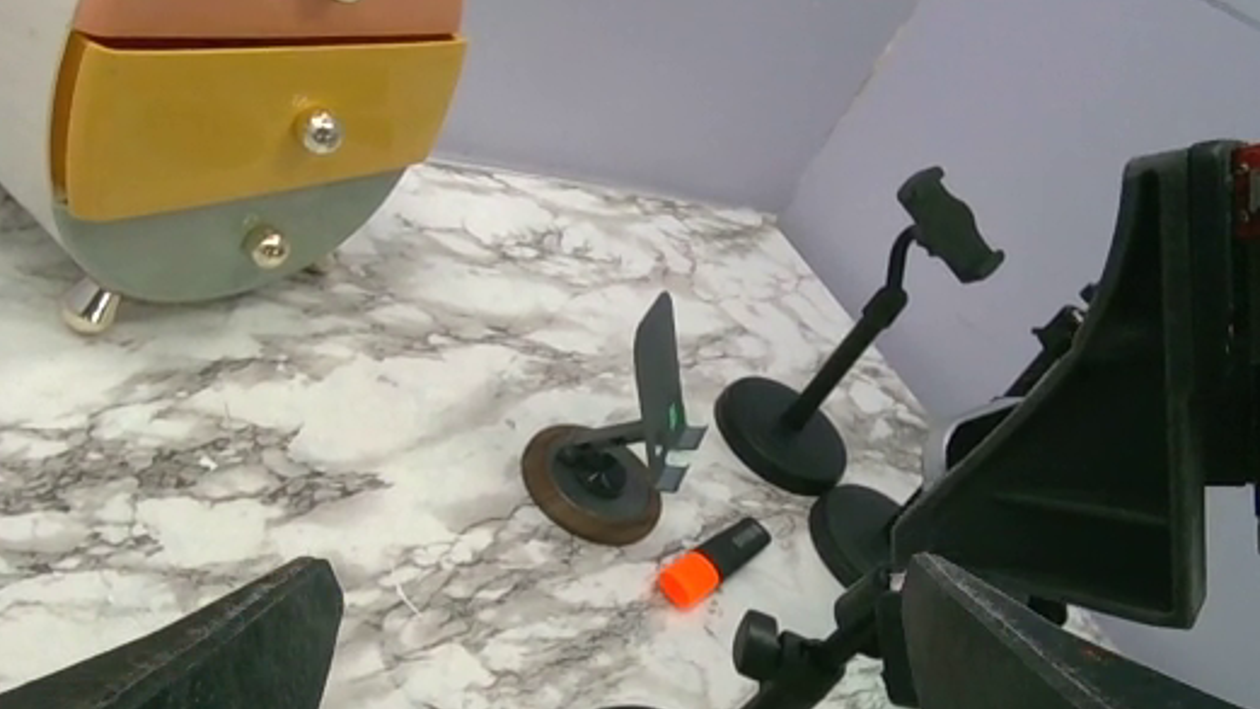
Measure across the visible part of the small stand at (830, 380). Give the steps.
True size ≈ 22.4 cm
Edges: (753, 469), (970, 219)
Size in the image = √((970 − 753)² + (469 − 219)²) = 331 px
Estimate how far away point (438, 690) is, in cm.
44.6
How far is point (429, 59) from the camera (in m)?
0.508
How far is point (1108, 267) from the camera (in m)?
0.202
